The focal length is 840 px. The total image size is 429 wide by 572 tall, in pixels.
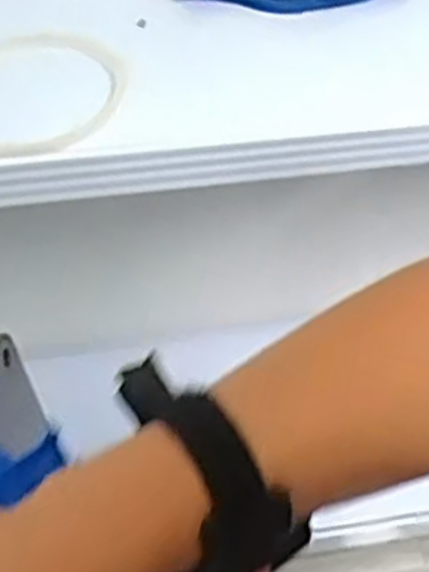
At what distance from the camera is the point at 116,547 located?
0.305m

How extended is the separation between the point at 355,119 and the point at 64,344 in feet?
2.257

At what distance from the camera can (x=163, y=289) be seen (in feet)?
4.977

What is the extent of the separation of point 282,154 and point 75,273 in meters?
0.768

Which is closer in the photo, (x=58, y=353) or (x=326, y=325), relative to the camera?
(x=326, y=325)

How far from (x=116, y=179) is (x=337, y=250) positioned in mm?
778

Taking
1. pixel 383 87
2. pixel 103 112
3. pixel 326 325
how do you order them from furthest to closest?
pixel 383 87 > pixel 103 112 > pixel 326 325

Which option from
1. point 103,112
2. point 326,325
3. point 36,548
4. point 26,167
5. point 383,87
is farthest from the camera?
point 383,87

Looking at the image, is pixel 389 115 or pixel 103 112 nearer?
pixel 103 112

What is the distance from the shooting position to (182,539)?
1.010 feet

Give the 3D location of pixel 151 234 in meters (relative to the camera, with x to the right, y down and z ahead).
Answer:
(-0.105, -0.089, 1.437)

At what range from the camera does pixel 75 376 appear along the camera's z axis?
149.3cm

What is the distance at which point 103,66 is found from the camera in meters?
0.813

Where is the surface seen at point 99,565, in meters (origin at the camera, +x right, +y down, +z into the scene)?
(-0.038, 0.094, 0.304)

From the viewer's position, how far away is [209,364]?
1.459 metres

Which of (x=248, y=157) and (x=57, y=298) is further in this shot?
(x=57, y=298)

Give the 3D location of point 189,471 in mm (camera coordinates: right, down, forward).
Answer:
(-8, 65, 310)

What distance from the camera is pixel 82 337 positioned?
152.9 cm

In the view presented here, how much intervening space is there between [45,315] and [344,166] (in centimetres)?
83.5

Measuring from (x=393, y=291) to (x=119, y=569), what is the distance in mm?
151

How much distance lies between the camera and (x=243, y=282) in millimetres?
1520

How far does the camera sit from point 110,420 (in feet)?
4.889

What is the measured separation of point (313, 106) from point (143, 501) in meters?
0.836
